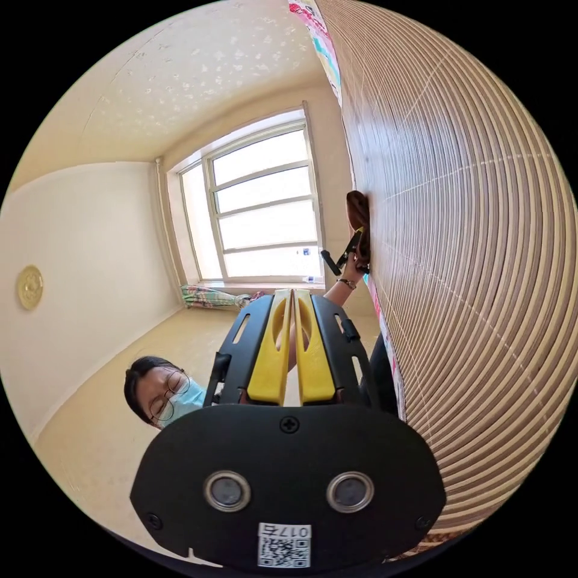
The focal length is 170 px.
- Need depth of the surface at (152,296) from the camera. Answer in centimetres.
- 212.9cm
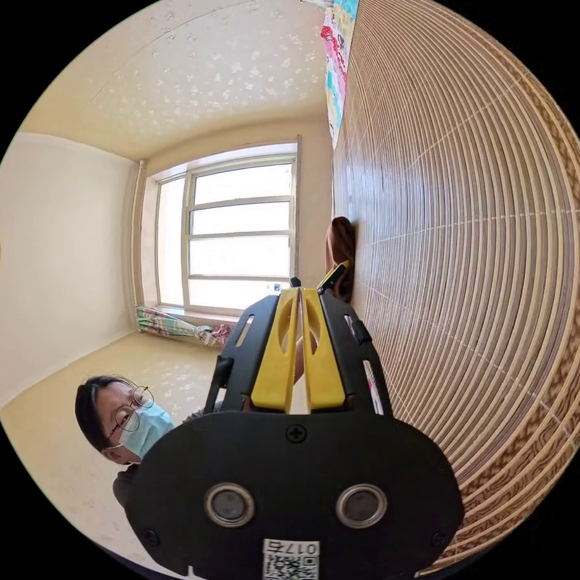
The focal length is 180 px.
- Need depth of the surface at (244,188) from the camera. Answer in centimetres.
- 184.9cm
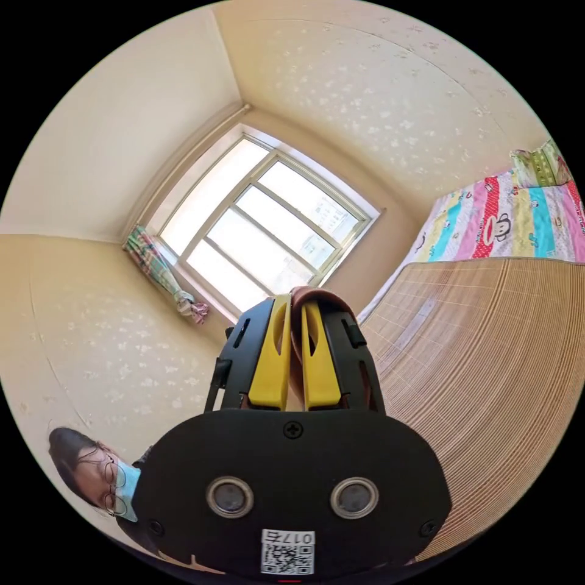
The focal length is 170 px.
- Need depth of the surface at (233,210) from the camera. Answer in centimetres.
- 180.2cm
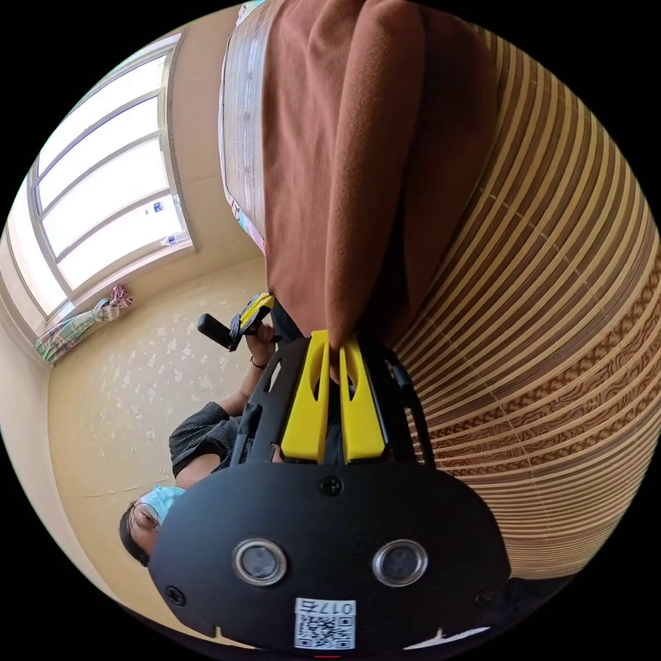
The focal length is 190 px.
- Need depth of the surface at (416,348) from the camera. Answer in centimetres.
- 14.5cm
